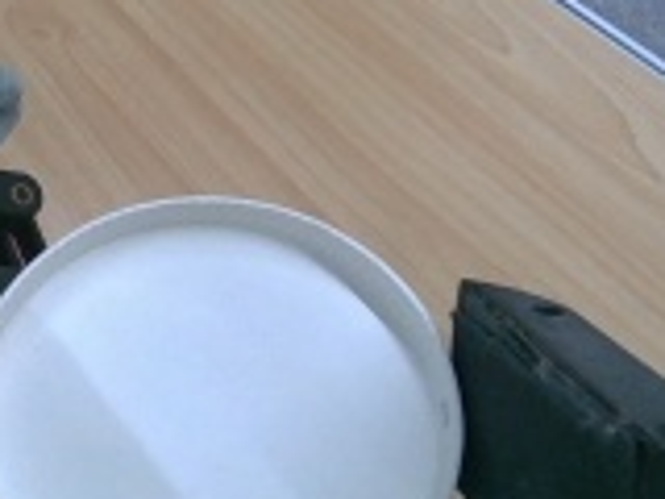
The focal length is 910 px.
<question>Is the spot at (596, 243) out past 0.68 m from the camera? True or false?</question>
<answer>false</answer>
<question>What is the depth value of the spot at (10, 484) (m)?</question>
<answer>0.081 m</answer>
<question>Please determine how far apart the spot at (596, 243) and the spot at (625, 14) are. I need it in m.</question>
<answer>1.160 m</answer>
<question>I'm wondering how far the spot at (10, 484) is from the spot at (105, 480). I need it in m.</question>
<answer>0.009 m</answer>
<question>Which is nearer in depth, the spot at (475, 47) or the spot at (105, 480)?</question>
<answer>the spot at (105, 480)</answer>
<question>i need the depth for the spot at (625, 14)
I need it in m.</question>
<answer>1.431 m</answer>
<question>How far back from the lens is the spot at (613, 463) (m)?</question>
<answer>0.077 m</answer>
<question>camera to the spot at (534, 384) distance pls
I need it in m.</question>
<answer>0.088 m</answer>
